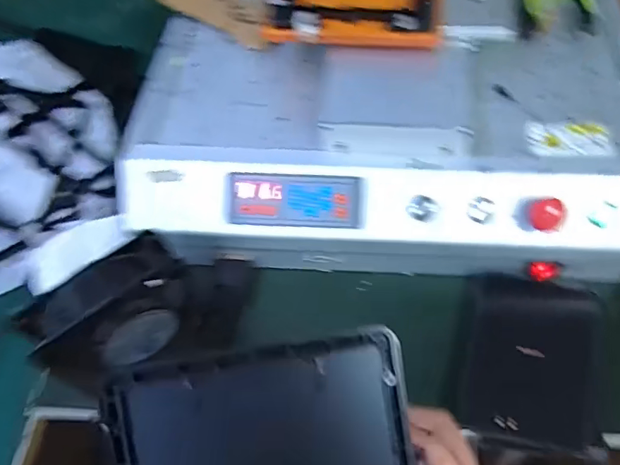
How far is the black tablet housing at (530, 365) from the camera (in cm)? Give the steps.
Opposite edges: (524, 278), (525, 448)
True size ≈ 14.9 cm
Size in the image = √((525 − 524)² + (448 − 278)²) = 170 px
Focal length ≈ 500 px
Depth = focal length × true size ÷ size in the image = 500 × 14.9 ÷ 170 = 43.8 cm
